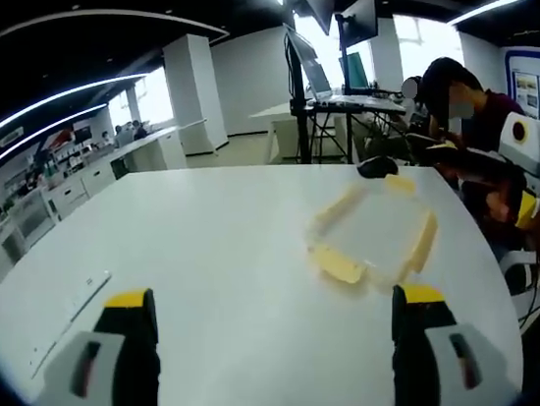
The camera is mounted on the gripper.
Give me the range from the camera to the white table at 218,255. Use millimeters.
Its depth is about 284 millimeters.
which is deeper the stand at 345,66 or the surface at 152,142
The surface at 152,142, by depth.
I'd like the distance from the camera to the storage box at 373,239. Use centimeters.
25.6 centimeters.
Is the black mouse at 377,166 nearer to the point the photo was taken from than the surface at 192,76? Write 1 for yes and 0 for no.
1
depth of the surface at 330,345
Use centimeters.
It's roughly 14.9 centimeters from the lens.
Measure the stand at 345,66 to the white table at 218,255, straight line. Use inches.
Estimated: 53.6 inches.
